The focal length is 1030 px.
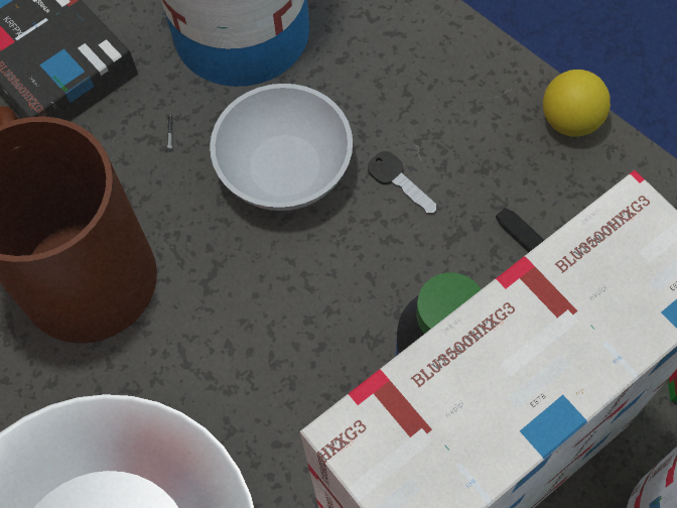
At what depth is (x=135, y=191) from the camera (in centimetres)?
62.3

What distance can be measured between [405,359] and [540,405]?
0.160ft

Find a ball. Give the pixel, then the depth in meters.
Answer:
(576, 103), 0.597 meters

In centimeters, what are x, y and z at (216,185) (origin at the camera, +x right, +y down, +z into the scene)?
(-7.3, -4.1, 62.3)

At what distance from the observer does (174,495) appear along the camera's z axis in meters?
0.542

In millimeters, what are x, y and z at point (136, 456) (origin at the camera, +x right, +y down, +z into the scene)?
(-106, 106, 548)

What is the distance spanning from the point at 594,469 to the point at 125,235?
274mm

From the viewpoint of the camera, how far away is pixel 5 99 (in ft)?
2.140

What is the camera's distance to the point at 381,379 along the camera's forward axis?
0.356 metres

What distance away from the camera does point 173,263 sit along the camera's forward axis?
602 mm

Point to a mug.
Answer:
[40, 211]

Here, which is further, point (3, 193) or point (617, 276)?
point (3, 193)

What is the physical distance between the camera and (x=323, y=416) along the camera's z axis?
35.2 centimetres

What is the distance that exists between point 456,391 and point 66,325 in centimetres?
27.6

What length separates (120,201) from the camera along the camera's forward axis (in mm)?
514

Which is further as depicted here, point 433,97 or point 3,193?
point 433,97

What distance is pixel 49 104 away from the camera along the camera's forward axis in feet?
2.032

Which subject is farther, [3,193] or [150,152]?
[150,152]

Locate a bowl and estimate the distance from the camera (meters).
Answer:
(281, 146), 0.628 meters

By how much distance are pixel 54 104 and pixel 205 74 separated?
0.092 m
